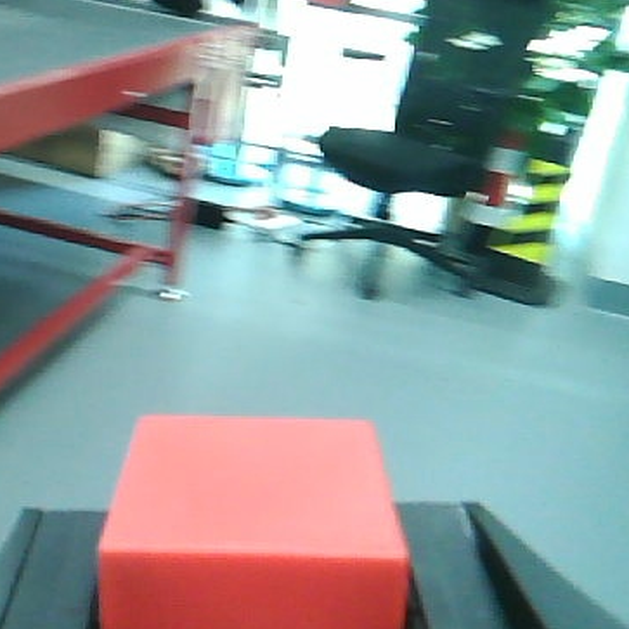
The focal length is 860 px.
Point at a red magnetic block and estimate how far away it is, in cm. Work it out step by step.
Pixel: (253, 562)
Endpoints: (101, 595), (406, 595)
Span in the image = 406 - 101 = 305 px
Physical span ≈ 3.2 cm
Depth = focal length * physical span / span in the image = 860 * 3.2 / 305 = 9.0 cm
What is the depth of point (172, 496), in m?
0.10
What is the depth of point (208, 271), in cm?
315.2
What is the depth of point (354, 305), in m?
3.09
